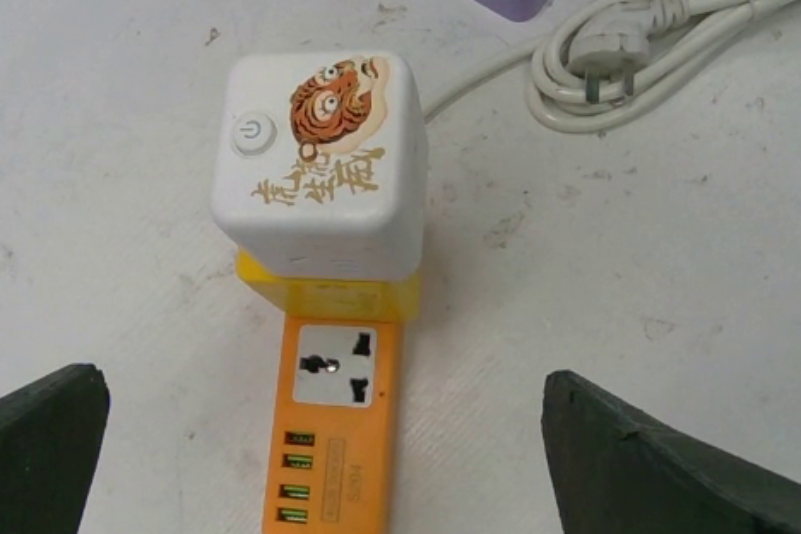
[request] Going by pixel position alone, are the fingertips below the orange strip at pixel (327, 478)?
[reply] no
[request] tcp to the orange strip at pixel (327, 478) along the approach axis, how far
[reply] 5.3 cm
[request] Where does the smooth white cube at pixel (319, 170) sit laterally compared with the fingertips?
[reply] 0.3 cm left
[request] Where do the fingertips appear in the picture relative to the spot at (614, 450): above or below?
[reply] above
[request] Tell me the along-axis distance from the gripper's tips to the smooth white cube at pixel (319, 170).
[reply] 7.6 cm
